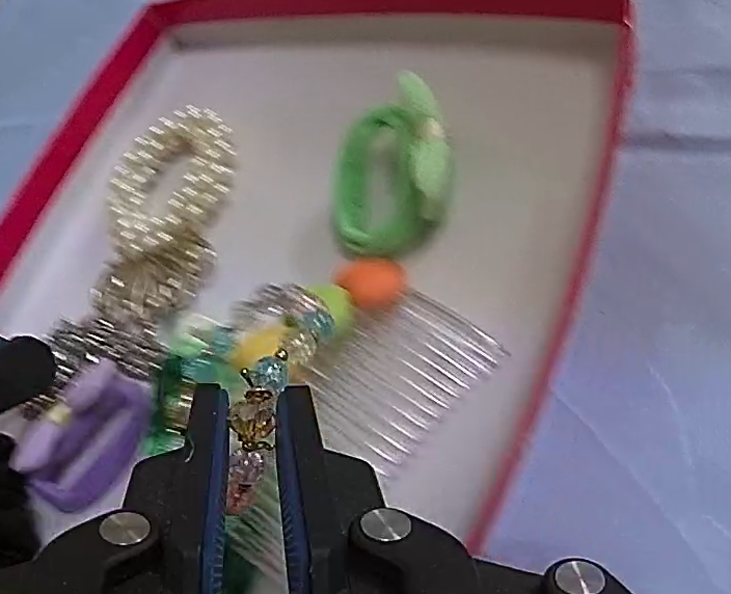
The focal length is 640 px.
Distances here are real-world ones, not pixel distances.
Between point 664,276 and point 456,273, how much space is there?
56 mm

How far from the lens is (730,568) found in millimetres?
114

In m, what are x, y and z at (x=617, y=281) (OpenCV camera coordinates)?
(0.064, -0.003, 0.154)

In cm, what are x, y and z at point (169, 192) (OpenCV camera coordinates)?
(-7.4, -3.9, 23.2)

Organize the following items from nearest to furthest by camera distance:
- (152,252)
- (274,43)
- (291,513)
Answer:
(291,513) < (152,252) < (274,43)

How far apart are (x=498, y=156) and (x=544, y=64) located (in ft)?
0.121

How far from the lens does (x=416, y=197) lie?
0.573ft

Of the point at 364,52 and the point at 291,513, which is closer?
the point at 291,513

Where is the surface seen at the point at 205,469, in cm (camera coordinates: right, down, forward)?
(-2.4, 2.7, 9.3)

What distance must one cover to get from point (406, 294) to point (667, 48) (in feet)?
0.369

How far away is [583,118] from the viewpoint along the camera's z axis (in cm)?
17.6

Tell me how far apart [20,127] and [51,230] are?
11.4cm

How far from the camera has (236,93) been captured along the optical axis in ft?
0.795

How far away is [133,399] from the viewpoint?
0.186m

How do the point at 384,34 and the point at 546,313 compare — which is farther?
the point at 384,34

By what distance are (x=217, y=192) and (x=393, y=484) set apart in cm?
12.0

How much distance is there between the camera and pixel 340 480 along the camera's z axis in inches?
3.69

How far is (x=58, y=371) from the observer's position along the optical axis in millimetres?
204

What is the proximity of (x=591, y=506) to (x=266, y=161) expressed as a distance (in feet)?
0.508

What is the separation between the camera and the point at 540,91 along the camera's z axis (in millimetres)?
186

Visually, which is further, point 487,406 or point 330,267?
point 330,267

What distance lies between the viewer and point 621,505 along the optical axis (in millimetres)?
131

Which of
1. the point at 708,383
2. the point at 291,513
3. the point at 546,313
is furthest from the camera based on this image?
the point at 546,313
